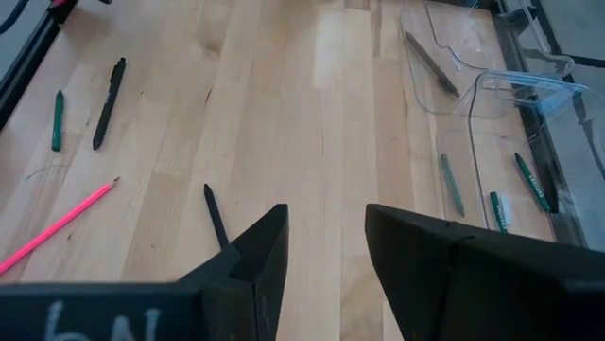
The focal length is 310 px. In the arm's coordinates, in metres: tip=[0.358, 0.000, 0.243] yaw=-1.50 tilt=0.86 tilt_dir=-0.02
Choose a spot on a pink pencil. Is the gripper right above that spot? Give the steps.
Pink pencil: at (47, 233)
Going straight down, the gripper lands at: (288, 297)
Gap right in the image ≈ -0.261 m
Gap up in the image ≈ 0.057 m
Image right, in the arm's axes = (cos(yaw), sin(yaw)) = (cos(-1.50), sin(-1.50)) = (0.071, -0.997)
Image up, in the arm's axes = (-sin(yaw), cos(yaw)) = (0.997, 0.071)
Move = gap right · image right + gap up · image up = -0.261 · (0.071, -0.997) + 0.057 · (0.997, 0.071) = (0.038, 0.264) m
New position = tip + move = (0.358, 0.000) + (0.038, 0.264) = (0.396, 0.264) m
Distance to move = √(0.038² + 0.264²) = 0.267 m
Lined up (within 0.02 m)? 0.267 ≥ 0.02, so no
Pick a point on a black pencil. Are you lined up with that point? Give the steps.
Black pencil: at (217, 222)
Going straight down, the gripper lands at: (288, 297)
Gap right in the image ≈ -0.084 m
Gap up in the image ≈ 0.077 m
Image right, in the arm's axes = (cos(yaw), sin(yaw)) = (cos(-1.50), sin(-1.50)) = (0.071, -0.997)
Image up, in the arm's axes = (-sin(yaw), cos(yaw)) = (0.997, 0.071)
Move = gap right · image right + gap up · image up = -0.084 · (0.071, -0.997) + 0.077 · (0.997, 0.071) = (0.071, 0.089) m
New position = tip + move = (0.358, 0.000) + (0.071, 0.089) = (0.429, 0.089) m
Distance to move = √(0.071² + 0.089²) = 0.114 m
Lined up (within 0.02 m)? 0.114 ≥ 0.02, so no
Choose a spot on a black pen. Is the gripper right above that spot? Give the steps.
Black pen: at (120, 66)
Going straight down, the gripper lands at: (288, 297)
Gap right in the image ≈ -0.246 m
Gap up in the image ≈ 0.292 m
Image right, in the arm's axes = (cos(yaw), sin(yaw)) = (cos(-1.50), sin(-1.50)) = (0.071, -0.997)
Image up, in the arm's axes = (-sin(yaw), cos(yaw)) = (0.997, 0.071)
Move = gap right · image right + gap up · image up = -0.246 · (0.071, -0.997) + 0.292 · (0.997, 0.071) = (0.274, 0.266) m
New position = tip + move = (0.358, 0.000) + (0.274, 0.266) = (0.632, 0.266) m
Distance to move = √(0.274² + 0.266²) = 0.382 m
Lined up (within 0.02 m)? 0.382 ≥ 0.02, so no
